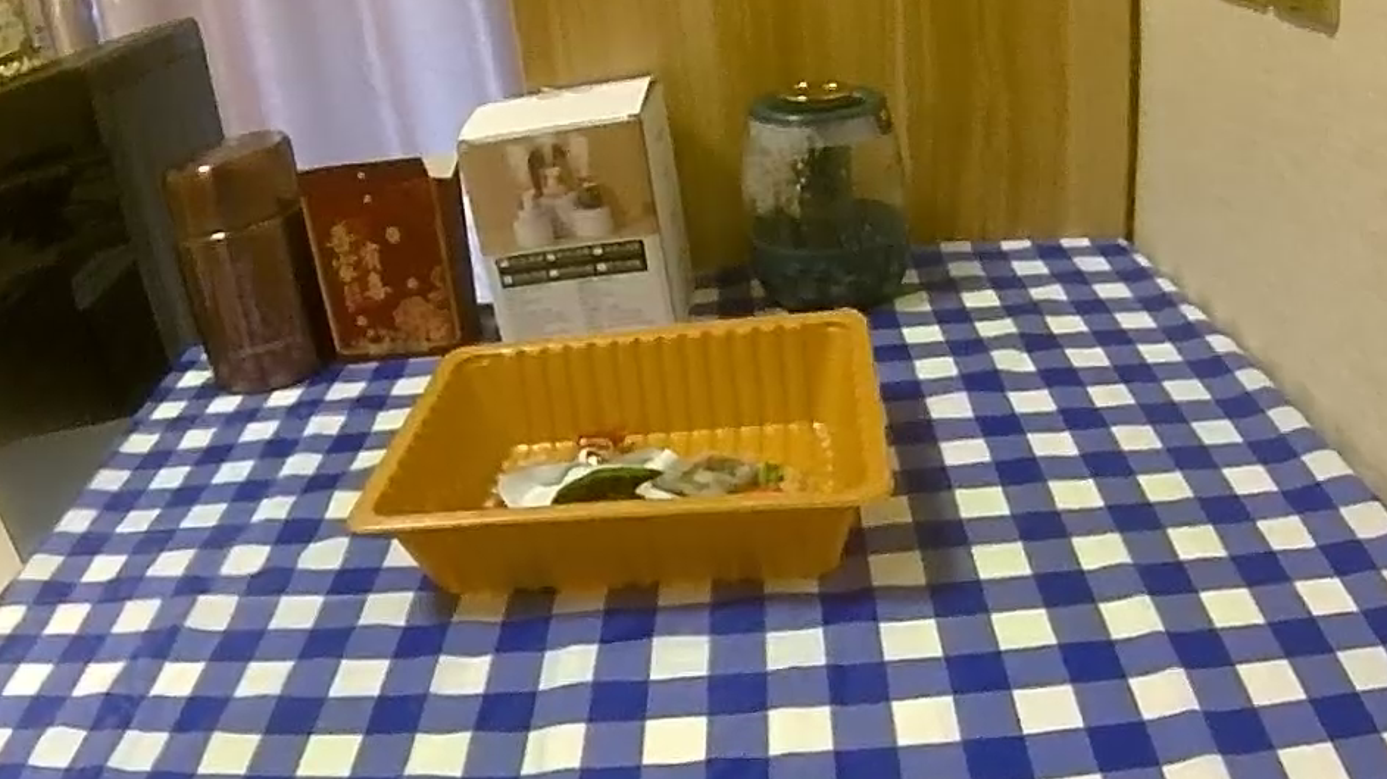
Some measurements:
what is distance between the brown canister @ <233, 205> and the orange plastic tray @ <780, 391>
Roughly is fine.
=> Somewhere around 0.45m.
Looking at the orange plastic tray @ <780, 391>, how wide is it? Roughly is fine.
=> Probably around 0.28m.
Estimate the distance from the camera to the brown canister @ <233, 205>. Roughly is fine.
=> Maybe 0.77m.
